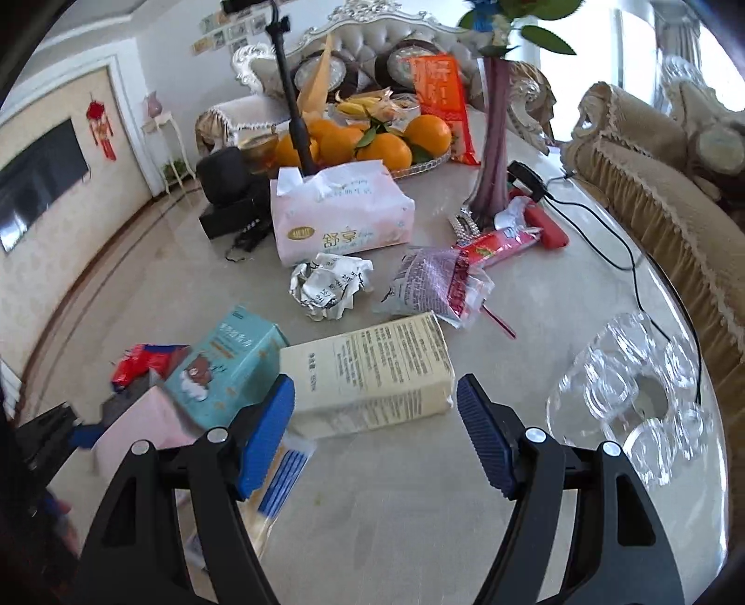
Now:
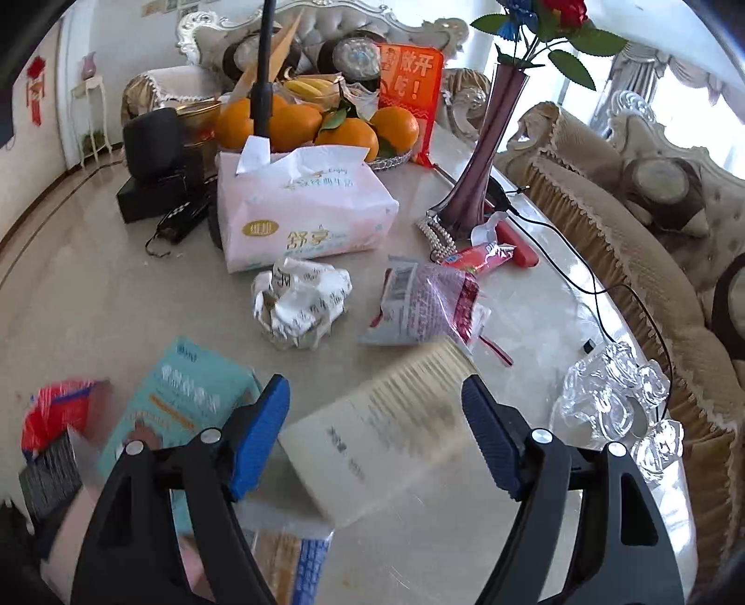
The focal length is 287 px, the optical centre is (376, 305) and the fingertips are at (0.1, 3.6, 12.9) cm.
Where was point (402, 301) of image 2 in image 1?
[403, 278]
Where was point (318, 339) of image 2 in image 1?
[341, 311]
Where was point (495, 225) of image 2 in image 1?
[522, 210]
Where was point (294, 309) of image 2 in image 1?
[318, 288]
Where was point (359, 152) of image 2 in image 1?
[376, 164]
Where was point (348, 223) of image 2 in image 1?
[369, 222]
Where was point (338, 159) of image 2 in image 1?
[359, 172]
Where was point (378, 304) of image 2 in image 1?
[390, 283]
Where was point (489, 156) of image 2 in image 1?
[498, 147]
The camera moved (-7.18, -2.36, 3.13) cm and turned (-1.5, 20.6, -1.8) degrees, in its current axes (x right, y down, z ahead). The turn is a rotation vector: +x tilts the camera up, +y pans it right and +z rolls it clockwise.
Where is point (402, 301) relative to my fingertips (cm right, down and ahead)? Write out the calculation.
Match in image 1: (403, 278)
Lens distortion: small
Corrected for the turn = (403, 278) rotated by (1.5, -20.6, 1.8) degrees = (299, 269)
Disparity in x = 299 - 402 = -103 px
Pixels from centre = 299 - 376 = -77 px
Depth = (focal length * move right - pixels from centre * move ahead) / disparity = (287 * (-7.18) - (-77) * 3.13) / (-103) = (-2060.66 - (-241.01)) / (-103) = -1819.65 / (-103) = 17.7 cm
Right of the camera = (x - centre x) * depth / focal length = (402 - 376) * 17.7 / 287 = 1.6 cm
Down from the camera = (y - centre y) * depth / focal length = (301 - 305) * 17.7 / 287 = -0.2 cm
From the fingertips = (right, down, depth) - fingertips = (1.6, -0.2, 17.7) - (0.1, 3.6, 12.9) = (1.5, -3.8, 4.8) cm
Between the fingers? no
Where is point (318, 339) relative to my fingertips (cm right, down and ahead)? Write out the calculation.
Match in image 1: (341, 311)
Lens distortion: small
Corrected for the turn = (341, 311) rotated by (1.5, -20.6, 1.8) degrees = (226, 301)
Disparity in x = 226 - 318 = -92 px
Pixels from centre = 226 - 376 = -150 px
Depth = (focal length * move right - pixels from centre * move ahead) / disparity = (287 * (-7.18) - (-150) * 3.13) / (-92) = (-2060.66 - (-469.5)) / (-92) = -1591.16 / (-92) = 17.3 cm
Right of the camera = (x - centre x) * depth / focal length = (318 - 376) * 17.3 / 287 = -3.5 cm
Down from the camera = (y - centre y) * depth / focal length = (339 - 305) * 17.3 / 287 = 2.0 cm
From the fingertips = (right, down, depth) - fingertips = (-3.5, 2.0, 17.3) - (0.1, 3.6, 12.9) = (-3.6, -1.6, 4.4) cm
Between the fingers? no
